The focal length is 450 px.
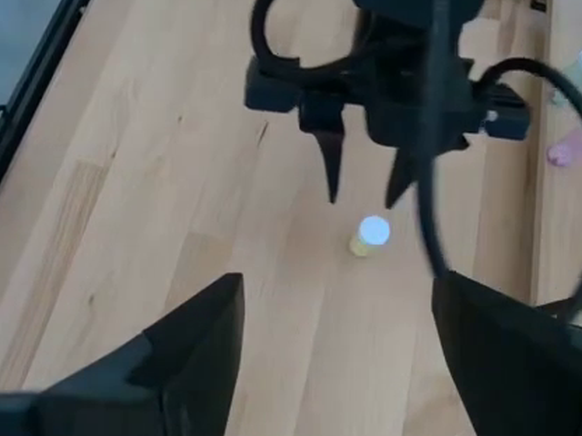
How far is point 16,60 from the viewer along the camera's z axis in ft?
4.607

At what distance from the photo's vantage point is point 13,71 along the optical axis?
4.567ft

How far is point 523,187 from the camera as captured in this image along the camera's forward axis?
0.480 metres

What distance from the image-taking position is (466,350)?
0.289ft

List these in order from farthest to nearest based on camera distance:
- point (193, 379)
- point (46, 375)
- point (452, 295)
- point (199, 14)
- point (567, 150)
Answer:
point (199, 14) → point (567, 150) → point (46, 375) → point (452, 295) → point (193, 379)

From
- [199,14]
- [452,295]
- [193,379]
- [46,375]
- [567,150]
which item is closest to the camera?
[193,379]

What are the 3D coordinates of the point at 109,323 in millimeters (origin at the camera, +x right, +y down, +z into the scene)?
(-165, 96, 413)

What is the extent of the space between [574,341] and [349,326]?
0.369 meters

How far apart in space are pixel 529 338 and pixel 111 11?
0.571 metres

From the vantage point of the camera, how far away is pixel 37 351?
0.402 metres

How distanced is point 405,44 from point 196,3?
371 millimetres

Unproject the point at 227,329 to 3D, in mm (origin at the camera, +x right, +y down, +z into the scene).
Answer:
(-12, 21, 84)

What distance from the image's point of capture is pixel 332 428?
0.398m

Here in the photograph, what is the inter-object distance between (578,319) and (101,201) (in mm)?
457

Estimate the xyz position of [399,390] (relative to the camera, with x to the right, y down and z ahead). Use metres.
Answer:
(0.099, 0.158, 0.411)

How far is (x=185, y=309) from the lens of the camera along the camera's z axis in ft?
0.270

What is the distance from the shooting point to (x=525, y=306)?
8.0 centimetres

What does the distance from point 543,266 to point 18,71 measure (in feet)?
5.036

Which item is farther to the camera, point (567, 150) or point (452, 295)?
point (567, 150)

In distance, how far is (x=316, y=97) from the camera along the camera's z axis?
27.7cm

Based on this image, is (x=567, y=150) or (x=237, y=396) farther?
(x=567, y=150)

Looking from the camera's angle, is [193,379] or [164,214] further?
[164,214]

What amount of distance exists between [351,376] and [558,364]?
373 mm
